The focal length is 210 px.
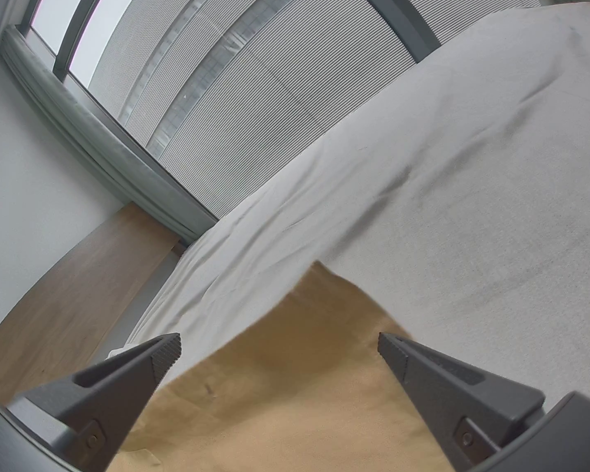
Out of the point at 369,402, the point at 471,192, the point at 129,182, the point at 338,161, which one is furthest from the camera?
the point at 129,182

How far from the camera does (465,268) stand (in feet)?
0.377

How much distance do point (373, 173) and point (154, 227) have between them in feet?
4.148

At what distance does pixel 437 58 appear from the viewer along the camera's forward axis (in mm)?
475

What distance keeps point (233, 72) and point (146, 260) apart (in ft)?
3.409

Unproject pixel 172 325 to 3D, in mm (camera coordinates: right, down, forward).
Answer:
(-283, 212, 428)

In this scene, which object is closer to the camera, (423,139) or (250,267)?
(423,139)

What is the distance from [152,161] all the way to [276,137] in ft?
2.471

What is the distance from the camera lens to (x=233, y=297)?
0.318 meters

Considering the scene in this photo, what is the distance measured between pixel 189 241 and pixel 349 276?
1.243 metres

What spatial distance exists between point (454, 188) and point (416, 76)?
0.582m

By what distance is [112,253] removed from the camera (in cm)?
84.8

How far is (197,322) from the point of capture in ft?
1.141

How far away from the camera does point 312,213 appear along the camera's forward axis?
0.329m

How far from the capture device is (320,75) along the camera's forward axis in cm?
78.2

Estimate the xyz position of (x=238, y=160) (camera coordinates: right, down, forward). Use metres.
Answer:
(-0.287, -0.387, 1.035)

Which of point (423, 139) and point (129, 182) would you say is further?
point (129, 182)

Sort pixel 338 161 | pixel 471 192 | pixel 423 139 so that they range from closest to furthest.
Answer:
pixel 471 192
pixel 423 139
pixel 338 161

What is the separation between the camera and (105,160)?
34.63 inches

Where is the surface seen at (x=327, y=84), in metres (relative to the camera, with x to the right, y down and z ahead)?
(0.151, -0.655, 0.800)

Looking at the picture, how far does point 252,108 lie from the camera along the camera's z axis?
88.6 cm

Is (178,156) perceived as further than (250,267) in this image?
Yes

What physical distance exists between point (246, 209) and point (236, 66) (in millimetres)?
667
